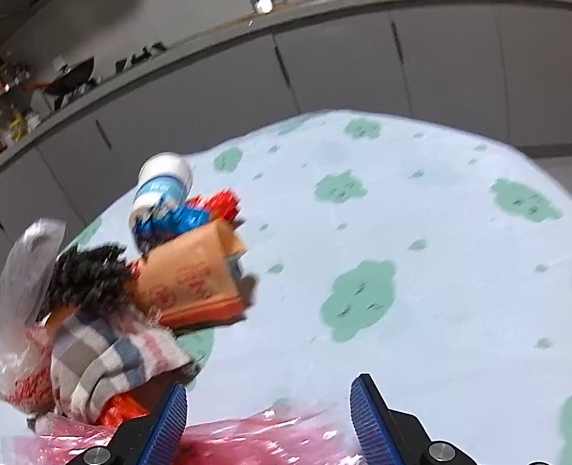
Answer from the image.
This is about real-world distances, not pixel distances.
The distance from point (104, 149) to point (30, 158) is 410 millimetres.
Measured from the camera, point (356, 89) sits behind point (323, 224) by 979 millimetres.
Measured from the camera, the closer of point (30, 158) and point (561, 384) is point (561, 384).
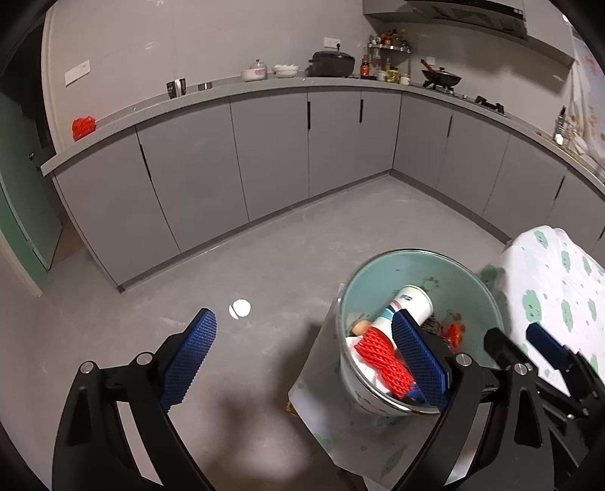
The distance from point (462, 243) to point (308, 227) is 955 millimetres.
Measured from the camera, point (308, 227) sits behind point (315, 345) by 852 millimetres.
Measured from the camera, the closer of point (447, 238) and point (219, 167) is point (219, 167).
